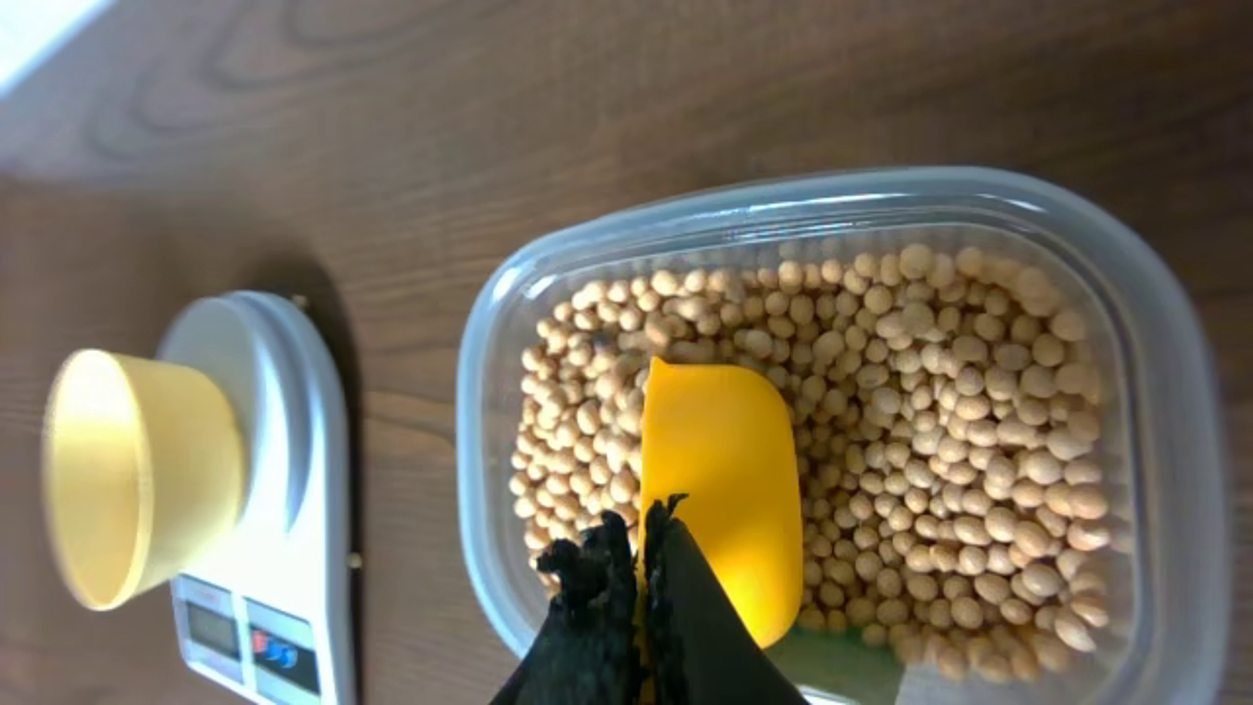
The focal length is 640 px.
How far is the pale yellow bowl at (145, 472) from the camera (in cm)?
28.2
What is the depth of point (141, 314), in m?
0.459
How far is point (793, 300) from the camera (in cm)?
15.2
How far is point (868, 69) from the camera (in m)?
0.192
